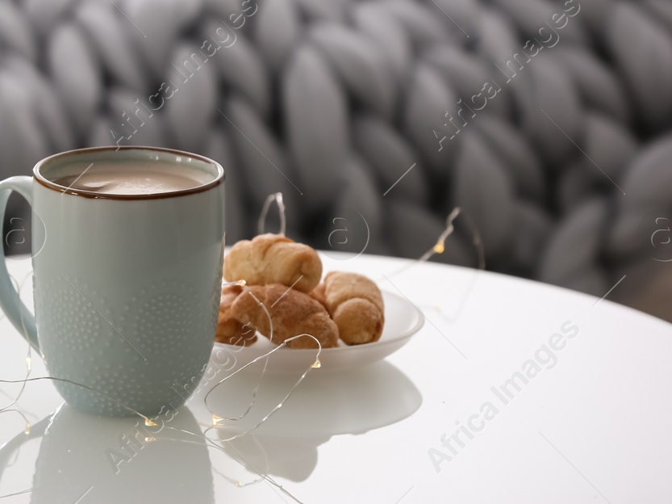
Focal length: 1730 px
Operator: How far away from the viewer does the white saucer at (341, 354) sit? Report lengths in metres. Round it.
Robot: ~0.84 m.
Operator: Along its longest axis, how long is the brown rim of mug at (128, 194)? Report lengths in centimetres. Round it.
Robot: ~9 cm.
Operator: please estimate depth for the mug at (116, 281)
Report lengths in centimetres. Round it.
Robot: ~79 cm.
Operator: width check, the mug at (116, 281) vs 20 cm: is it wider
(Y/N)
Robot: N.
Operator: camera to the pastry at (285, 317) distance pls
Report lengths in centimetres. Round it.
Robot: ~86 cm.
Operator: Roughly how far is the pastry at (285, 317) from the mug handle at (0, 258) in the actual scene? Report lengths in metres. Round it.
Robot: ~0.14 m.
